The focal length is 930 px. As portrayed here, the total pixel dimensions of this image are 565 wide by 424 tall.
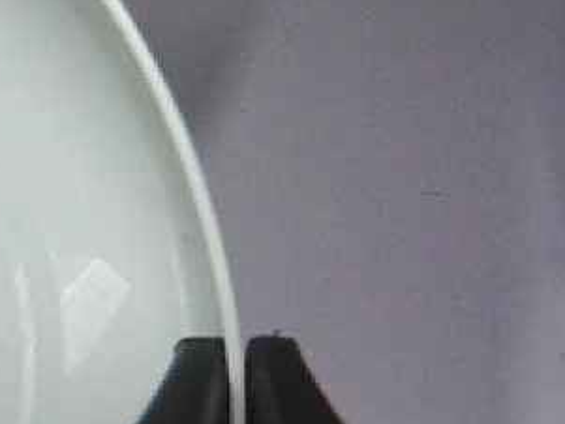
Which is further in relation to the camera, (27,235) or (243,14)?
(243,14)

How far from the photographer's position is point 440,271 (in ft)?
5.24

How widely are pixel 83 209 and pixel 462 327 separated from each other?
141.4cm

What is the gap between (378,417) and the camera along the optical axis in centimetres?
136.0

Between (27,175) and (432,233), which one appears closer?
(27,175)

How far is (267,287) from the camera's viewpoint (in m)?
1.52

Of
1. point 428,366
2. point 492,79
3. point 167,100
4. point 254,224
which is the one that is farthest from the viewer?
point 492,79

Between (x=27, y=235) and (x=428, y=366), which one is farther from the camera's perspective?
(x=428, y=366)

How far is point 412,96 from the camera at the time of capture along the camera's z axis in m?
1.98

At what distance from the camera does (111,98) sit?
0.441 feet

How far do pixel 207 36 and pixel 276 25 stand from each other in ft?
0.57

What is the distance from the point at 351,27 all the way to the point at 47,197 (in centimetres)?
207.9

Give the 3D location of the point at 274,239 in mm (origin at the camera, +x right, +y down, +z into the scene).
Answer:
(-14, 47, 1611)

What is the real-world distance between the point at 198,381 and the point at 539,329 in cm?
149.0

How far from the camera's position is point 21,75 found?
0.456 feet

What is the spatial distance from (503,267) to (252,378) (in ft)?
5.13

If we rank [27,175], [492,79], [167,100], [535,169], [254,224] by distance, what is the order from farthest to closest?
[492,79] → [535,169] → [254,224] → [27,175] → [167,100]

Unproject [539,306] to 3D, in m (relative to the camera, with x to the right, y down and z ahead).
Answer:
(0.421, 0.155, 1.556)

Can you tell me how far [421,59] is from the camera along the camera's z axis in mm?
2089

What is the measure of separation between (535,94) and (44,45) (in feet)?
6.52

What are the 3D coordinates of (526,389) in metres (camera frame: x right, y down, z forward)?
(0.364, 0.265, 1.426)

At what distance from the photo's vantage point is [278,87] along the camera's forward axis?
1.96 meters

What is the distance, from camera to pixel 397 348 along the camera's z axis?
4.793 feet
